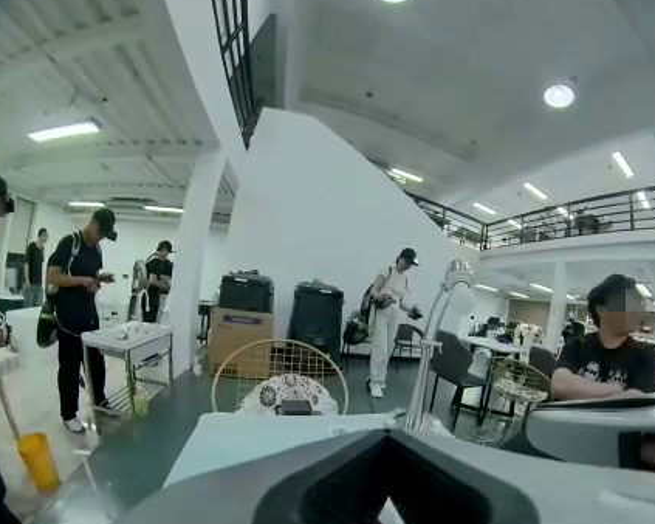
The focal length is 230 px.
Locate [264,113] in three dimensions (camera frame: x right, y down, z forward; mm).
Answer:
(-992, -2188, 3385)

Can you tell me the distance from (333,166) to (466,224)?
3.774 meters

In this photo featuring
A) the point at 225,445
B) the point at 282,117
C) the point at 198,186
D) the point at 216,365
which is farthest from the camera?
the point at 282,117

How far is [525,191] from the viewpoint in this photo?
449.1 cm

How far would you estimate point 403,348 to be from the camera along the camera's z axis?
3.243 m

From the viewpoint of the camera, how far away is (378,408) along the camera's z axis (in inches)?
70.31

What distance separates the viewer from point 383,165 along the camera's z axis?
23.853ft

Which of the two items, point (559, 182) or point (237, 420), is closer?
point (237, 420)

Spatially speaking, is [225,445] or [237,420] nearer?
[225,445]

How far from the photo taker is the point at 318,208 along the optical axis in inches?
129.02

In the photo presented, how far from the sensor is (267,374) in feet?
7.012

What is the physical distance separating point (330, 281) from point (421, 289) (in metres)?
1.420

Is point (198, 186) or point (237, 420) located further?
point (198, 186)

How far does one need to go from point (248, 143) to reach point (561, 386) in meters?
4.249

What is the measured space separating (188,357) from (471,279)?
2.499 meters

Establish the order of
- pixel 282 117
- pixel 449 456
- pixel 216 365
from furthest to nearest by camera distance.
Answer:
pixel 282 117
pixel 216 365
pixel 449 456

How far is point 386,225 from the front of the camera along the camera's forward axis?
3.408m

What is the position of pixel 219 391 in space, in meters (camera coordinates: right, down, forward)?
(-0.993, 1.061, 1.819)

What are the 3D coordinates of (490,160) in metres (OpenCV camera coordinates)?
(3.698, -2.653, 4.726)

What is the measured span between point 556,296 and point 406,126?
16.850 ft

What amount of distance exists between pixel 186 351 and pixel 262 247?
59.68 inches

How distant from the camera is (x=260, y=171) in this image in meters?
3.249

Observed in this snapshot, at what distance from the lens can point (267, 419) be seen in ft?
1.612
